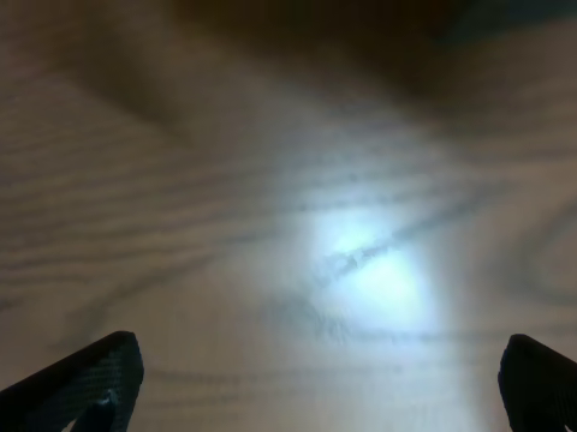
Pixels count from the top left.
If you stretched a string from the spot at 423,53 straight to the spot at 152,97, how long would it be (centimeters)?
9.6

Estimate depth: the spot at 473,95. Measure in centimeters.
13.2

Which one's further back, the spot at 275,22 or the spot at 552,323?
spot at 552,323

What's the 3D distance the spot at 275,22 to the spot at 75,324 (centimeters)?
16.3

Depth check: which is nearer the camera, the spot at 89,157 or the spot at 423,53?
spot at 423,53

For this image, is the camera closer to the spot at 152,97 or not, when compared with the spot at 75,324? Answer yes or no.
Yes

